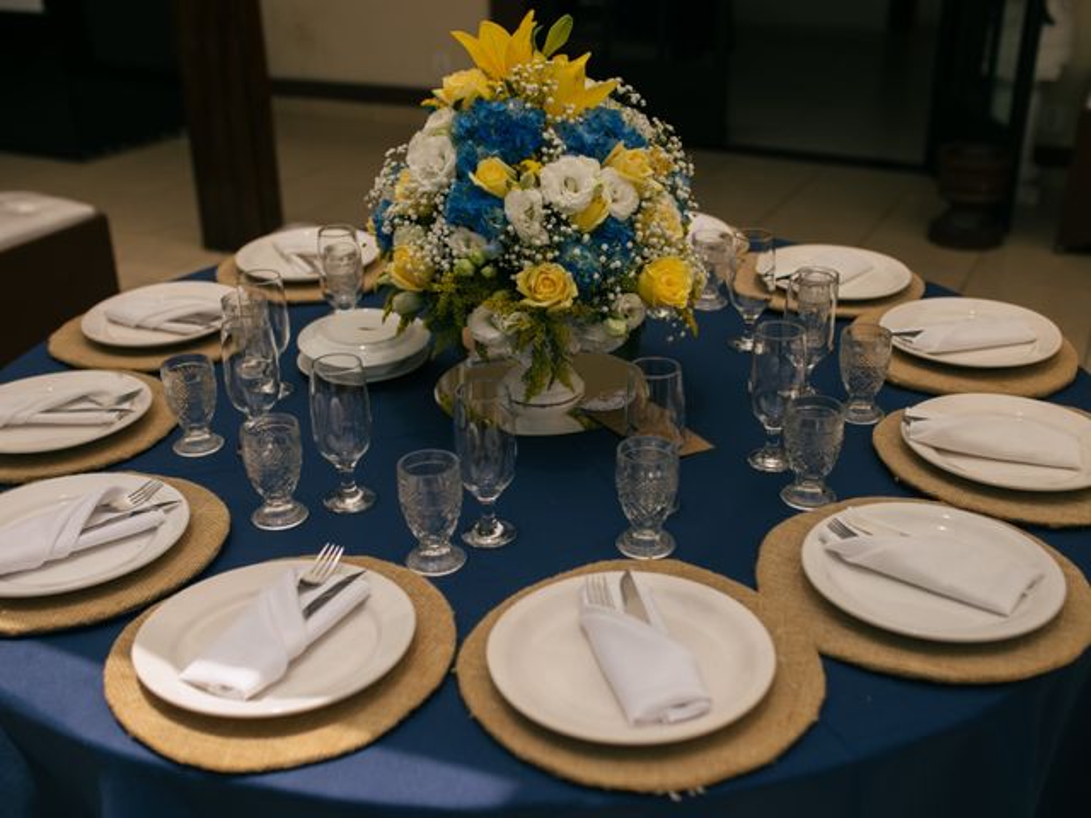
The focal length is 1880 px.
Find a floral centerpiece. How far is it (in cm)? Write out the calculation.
Pixel: (536, 207)
Endpoints: (461, 33), (597, 346)
Size in the image = sqrt((597 - 461)^2 + (346 - 33)^2) = 341 px
Physical size ≈ 39.0 cm
Distance from the camera = focal length * physical size / size in the image = 1880 * 39.0 / 341 = 215.0 cm
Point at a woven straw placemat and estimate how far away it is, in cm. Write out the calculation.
Pixel: (674, 757)
Endpoints: (473, 713), (824, 696)
Size in the image = sqrt((824 - 473)^2 + (713 - 696)^2) = 351 px
Physical size ≈ 32.4 cm
Distance from the camera = focal length * physical size / size in the image = 1880 * 32.4 / 351 = 173.5 cm
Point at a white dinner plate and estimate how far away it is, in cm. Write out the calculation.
Pixel: (578, 684)
Endpoints: (490, 663), (776, 660)
Size in the image = sqrt((776 - 490)^2 + (663 - 660)^2) = 286 px
Physical size ≈ 27.8 cm
Distance from the camera = focal length * physical size / size in the image = 1880 * 27.8 / 286 = 182.7 cm
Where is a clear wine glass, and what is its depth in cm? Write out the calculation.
Pixel: (486, 455)
Endpoints: (481, 379), (491, 547)
Size in the image = sqrt((491 - 481)^2 + (547 - 379)^2) = 168 px
Physical size ≈ 18.1 cm
Distance from the camera = focal length * physical size / size in the image = 1880 * 18.1 / 168 = 202.5 cm
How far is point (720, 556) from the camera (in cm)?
201.2
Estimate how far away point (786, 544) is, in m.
2.005
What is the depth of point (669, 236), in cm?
216.5
